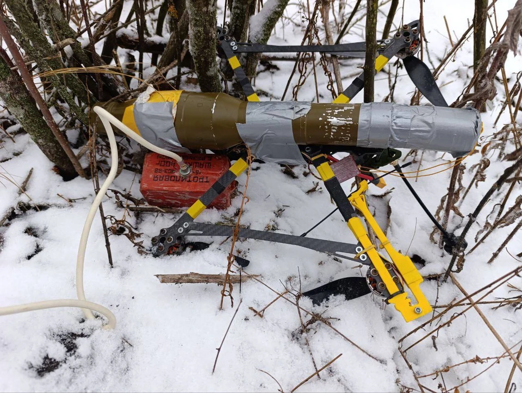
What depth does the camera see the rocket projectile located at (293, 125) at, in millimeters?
Roughly 431 millimeters from the viewpoint.
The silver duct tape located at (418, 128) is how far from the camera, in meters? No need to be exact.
The camera is 0.41 meters from the silver duct tape located at (418, 128).
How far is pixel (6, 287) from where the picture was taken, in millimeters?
Roughly 431 millimeters from the viewpoint.
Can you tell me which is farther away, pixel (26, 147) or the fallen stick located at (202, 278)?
I'd go with pixel (26, 147).
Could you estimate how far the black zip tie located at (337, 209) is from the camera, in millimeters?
Depth: 503 millimeters.
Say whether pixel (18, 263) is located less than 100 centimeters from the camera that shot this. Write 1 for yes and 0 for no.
1
